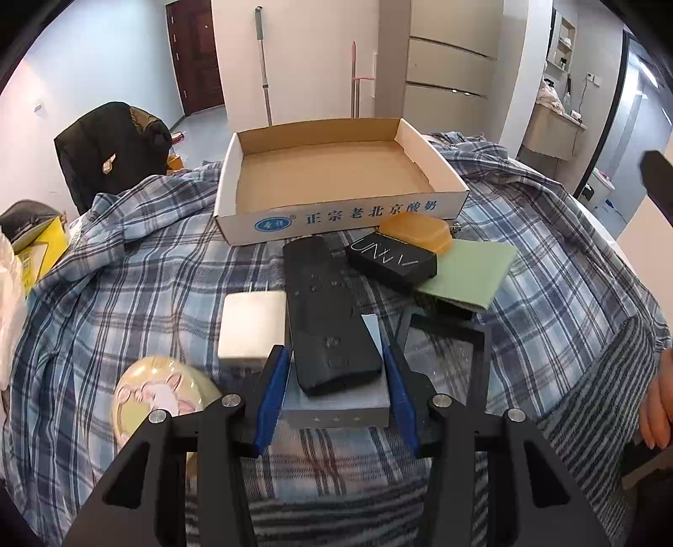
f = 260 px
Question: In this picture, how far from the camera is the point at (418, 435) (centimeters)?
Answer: Maybe 6.3 cm.

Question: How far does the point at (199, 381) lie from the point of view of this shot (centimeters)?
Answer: Approximately 12.1 cm.

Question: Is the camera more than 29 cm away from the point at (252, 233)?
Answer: no

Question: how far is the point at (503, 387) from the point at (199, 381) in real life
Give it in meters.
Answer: About 0.200 m apart.

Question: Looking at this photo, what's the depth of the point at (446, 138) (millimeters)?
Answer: Maybe 387 mm.

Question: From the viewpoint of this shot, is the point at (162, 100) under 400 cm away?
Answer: yes

